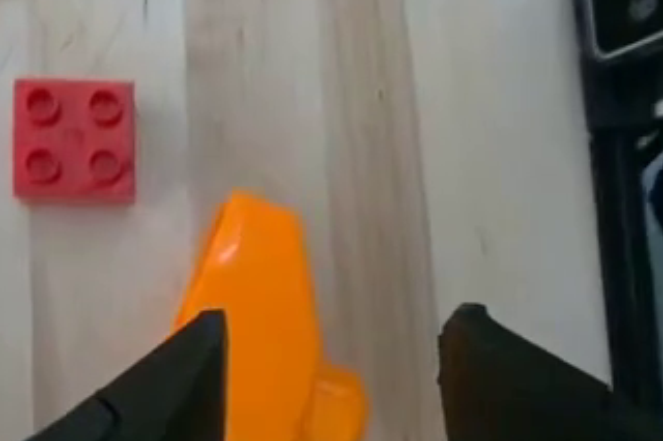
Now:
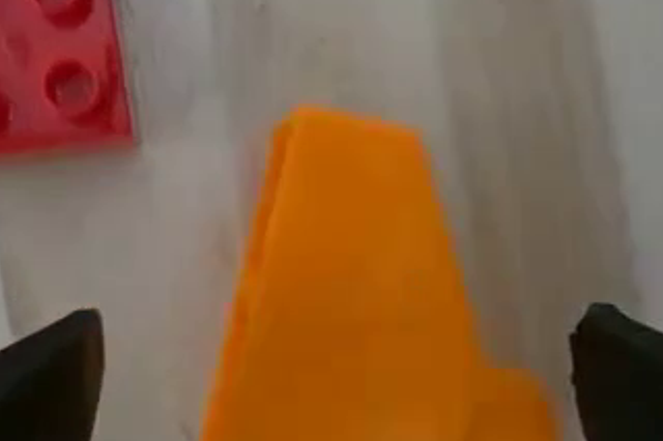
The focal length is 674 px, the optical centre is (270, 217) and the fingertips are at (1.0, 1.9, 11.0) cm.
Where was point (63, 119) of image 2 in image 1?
[94, 182]
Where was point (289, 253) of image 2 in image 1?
[226, 284]
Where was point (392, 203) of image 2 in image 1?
[281, 256]
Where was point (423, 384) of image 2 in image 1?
[287, 367]
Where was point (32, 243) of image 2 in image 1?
[54, 254]
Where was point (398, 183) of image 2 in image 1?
[285, 244]
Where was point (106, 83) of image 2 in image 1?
[124, 166]
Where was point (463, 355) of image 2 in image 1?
[312, 352]
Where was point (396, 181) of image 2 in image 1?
[284, 243]
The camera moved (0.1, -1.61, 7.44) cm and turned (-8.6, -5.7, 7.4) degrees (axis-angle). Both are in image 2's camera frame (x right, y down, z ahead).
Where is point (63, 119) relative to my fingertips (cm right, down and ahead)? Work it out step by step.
Match in image 1: (94, 182)
Lens distortion: small
Corrected for the turn = (94, 182) rotated by (8.6, 5.7, -7.4) degrees = (152, 100)
Parallax in x = 152 - 63 = 89 px
Pixels from centre = 152 - 270 = -118 px
Depth = (focal length × move right - pixels from centre × move ahead) / parallax = (674 × 0.1 - (-118) × 7.44) / 89 = (67.4 - (-877.92)) / 89 = 945.32 / 89 = 10.6 cm
Right of the camera = (x - centre x) × depth / focal length = (63 - 270) × 10.6 / 674 = -3.3 cm
Down from the camera = (y - centre y) × depth / focal length = (119 - 217) × 10.6 / 674 = -1.5 cm
From the fingertips = (right, down, depth) - fingertips = (-3.3, -1.5, 10.6) - (1.0, 1.9, 11.0) = (-4.3, -3.4, -0.4) cm
Between the fingers? no
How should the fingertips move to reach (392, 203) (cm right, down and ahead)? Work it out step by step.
Match in image 1: (281, 256)
Lens distortion: small
Corrected for the turn = (281, 256) rotated by (8.6, 5.7, -7.4) degrees = (347, 149)
Parallax in y = 149 - 203 = -54 px
Pixels from centre = 149 - 217 = -68 px
Depth = (focal length × move down - pixels from centre × move ahead) / parallax = (674 × (-1.61) - (-68) × 7.44) / (-54) = (-1085.14 - (-505.92)) / (-54) = -579.22 / (-54) = 10.7 cm
Right of the camera = (x - centre x) × depth / focal length = (392 - 270) × 10.7 / 674 = 1.9 cm
Down from the camera = (y - centre y) × depth / focal length = (203 - 217) × 10.7 / 674 = -0.2 cm
From the fingertips = (right, down, depth) - fingertips = (1.9, -0.2, 10.7) - (1.0, 1.9, 11.0) = (0.9, -2.1, -0.3) cm
Between the fingers? no
